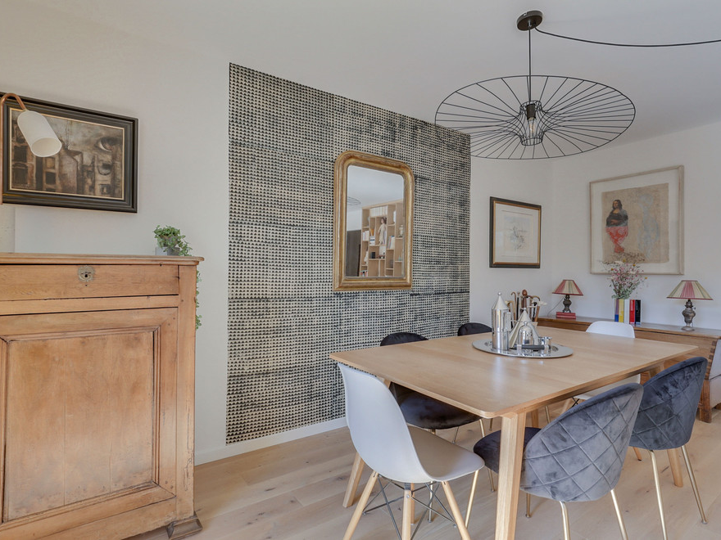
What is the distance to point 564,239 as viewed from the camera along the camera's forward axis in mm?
4645

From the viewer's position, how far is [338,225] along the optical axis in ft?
9.79

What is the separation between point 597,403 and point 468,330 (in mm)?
2085

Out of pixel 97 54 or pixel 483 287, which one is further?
pixel 483 287

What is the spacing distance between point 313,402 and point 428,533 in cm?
129

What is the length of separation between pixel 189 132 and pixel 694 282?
4139mm

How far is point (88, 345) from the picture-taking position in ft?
5.05

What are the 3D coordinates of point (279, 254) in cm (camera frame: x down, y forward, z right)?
(-11, 273, -55)

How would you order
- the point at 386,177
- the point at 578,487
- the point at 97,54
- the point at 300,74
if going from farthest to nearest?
the point at 386,177 → the point at 300,74 → the point at 97,54 → the point at 578,487

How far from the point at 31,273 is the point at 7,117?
3.22 ft

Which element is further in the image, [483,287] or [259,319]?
[483,287]

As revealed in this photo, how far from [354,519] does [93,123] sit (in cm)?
226

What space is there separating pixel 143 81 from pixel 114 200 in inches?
28.2

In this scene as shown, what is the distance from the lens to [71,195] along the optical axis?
201 centimetres

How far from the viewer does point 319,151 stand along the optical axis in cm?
291

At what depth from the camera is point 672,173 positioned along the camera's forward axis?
3.82 metres

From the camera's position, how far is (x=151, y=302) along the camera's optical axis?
167cm

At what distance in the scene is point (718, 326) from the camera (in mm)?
3567

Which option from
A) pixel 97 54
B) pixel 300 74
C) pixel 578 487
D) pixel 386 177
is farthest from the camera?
pixel 386 177

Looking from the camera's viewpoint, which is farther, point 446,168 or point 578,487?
point 446,168

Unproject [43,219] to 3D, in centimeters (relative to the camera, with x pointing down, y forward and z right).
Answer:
(-25, 198, -158)

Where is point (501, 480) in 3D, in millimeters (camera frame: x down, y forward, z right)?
(703, 1349, 468)

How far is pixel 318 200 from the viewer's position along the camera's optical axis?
2916 mm
